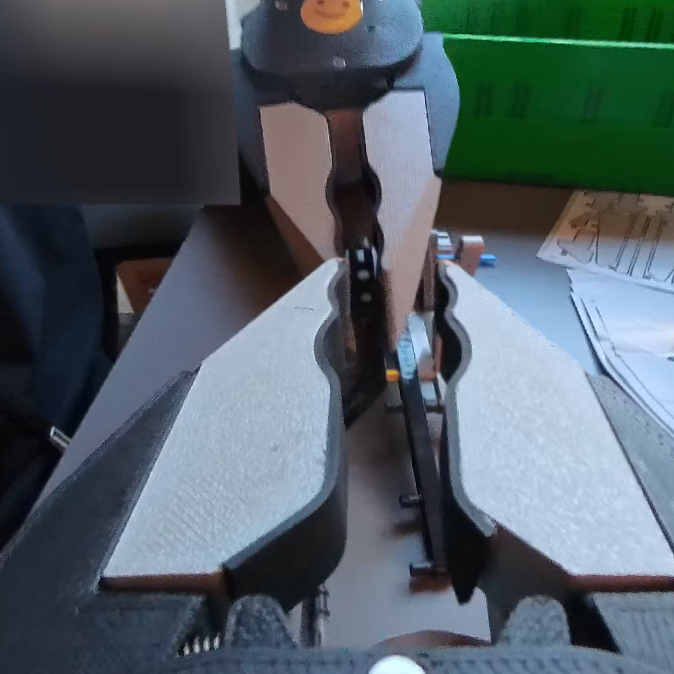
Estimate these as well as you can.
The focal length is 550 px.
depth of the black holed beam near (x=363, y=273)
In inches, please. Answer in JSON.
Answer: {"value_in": 6.8}
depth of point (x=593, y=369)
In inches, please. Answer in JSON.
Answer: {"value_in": 10.2}
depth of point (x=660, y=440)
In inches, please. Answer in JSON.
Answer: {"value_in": 3.1}
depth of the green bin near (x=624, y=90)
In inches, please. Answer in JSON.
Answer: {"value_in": 12.4}
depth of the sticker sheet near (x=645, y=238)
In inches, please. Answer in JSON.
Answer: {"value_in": 13.0}
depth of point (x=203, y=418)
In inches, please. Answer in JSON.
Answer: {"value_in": 3.5}
